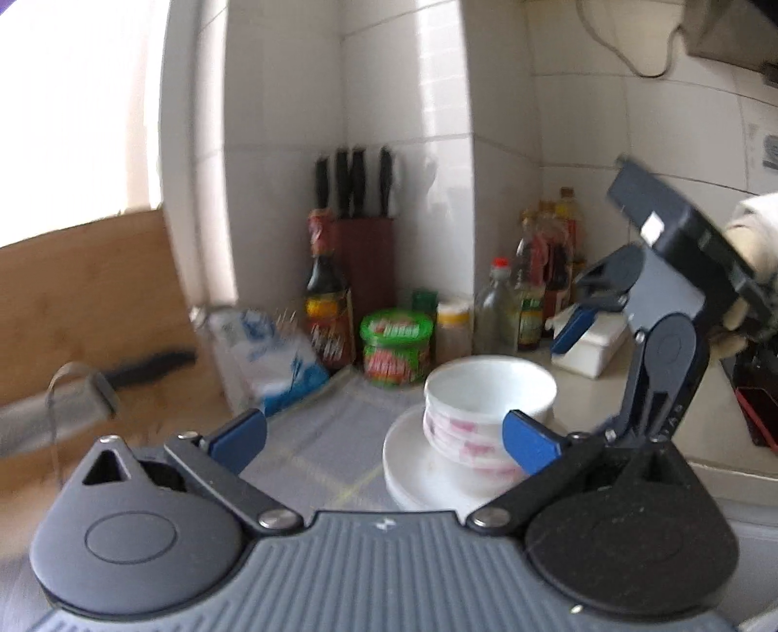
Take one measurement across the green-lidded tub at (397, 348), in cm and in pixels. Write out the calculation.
Physical size ≈ 9.3 cm
Edges: (362, 344), (429, 350)
Size in pixels = sqrt((429 - 362)^2 + (350 - 344)^2) = 67 px
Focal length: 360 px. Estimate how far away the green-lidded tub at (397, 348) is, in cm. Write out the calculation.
Distance = focal length * physical size / size in pixels = 360 * 9.3 / 67 = 50.0 cm
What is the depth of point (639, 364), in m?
0.17
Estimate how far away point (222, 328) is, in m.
0.44
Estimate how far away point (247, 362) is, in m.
0.44
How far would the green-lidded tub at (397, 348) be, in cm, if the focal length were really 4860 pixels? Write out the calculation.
Distance = focal length * physical size / size in pixels = 4860 * 9.3 / 67 = 674.6 cm
